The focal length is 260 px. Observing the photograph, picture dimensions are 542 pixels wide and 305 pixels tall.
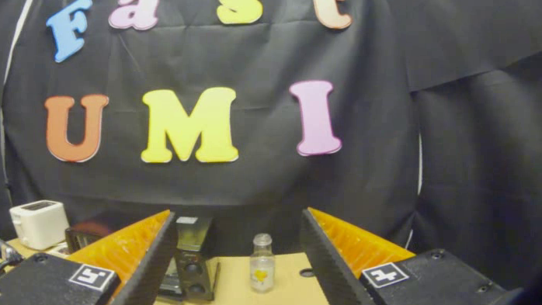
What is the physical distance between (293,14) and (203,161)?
0.77 meters

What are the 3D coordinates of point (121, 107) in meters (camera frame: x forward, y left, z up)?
(0.791, 0.554, 0.177)

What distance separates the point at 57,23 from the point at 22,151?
680 mm

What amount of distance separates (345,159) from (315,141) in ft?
0.46

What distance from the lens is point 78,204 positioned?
0.74 metres

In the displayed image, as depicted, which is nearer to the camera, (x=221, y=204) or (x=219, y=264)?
(x=219, y=264)

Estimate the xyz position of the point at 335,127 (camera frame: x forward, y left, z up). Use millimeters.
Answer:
(902, -240, 98)

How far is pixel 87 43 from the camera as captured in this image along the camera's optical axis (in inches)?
28.37

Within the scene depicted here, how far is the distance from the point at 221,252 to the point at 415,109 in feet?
3.26

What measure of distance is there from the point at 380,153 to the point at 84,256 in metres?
0.97

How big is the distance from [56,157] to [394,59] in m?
1.48

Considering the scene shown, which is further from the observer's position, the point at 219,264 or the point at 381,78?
the point at 381,78

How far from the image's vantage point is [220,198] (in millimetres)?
861

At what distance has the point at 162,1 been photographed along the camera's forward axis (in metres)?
0.79

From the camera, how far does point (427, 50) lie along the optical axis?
29.97 inches

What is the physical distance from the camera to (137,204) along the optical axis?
31.55 inches

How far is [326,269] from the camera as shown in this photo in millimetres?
109

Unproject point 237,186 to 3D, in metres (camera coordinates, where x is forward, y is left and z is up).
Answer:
(0.868, 0.113, -0.139)

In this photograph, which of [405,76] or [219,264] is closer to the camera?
[219,264]

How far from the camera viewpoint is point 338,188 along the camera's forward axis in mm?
912

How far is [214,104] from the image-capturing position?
0.86 m
